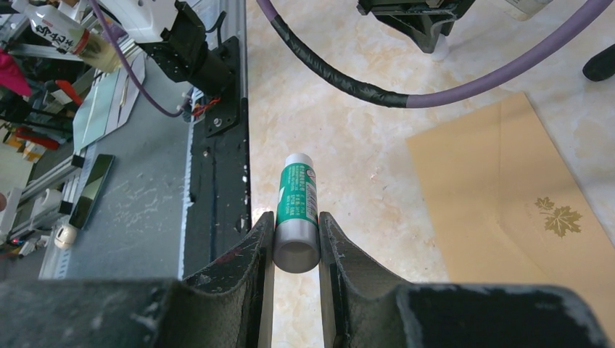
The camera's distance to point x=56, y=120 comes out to 2908 millimeters.
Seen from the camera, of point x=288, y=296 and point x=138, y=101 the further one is point x=138, y=101.
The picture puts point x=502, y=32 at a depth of 308 millimeters.
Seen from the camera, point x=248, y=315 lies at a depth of 71 millimeters.
